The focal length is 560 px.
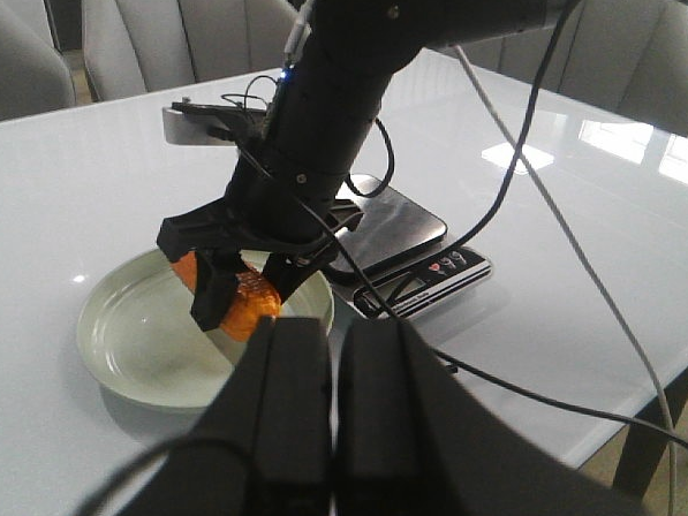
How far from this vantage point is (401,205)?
1.873 ft

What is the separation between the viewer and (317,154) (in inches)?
12.94

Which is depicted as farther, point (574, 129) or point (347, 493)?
point (574, 129)

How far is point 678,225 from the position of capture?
63.4 centimetres

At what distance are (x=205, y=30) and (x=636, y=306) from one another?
3.318 ft

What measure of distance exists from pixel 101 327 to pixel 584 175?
586 millimetres

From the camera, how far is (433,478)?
0.071m

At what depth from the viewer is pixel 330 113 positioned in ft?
1.028

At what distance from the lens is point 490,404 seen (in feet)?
1.390

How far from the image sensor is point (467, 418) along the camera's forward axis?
2.98 inches

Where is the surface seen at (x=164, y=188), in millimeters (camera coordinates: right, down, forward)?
(-211, -82, 658)

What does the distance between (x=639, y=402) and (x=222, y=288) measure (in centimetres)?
31.7

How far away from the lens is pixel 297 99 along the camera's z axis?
1.034 ft

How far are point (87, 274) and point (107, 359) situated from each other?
132mm

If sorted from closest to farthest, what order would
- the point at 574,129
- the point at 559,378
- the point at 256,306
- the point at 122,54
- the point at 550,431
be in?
1. the point at 256,306
2. the point at 550,431
3. the point at 559,378
4. the point at 574,129
5. the point at 122,54

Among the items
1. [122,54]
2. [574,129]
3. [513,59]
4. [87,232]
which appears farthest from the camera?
[513,59]

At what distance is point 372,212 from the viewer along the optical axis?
0.557m

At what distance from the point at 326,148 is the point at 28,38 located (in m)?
0.859

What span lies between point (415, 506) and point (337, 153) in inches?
10.65

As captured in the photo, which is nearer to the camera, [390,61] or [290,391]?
[290,391]

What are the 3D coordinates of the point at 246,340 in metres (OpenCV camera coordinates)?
(-0.069, 0.058, 0.401)

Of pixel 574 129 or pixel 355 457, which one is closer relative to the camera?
pixel 355 457

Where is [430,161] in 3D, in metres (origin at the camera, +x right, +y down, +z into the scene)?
(0.113, -0.126, 0.734)
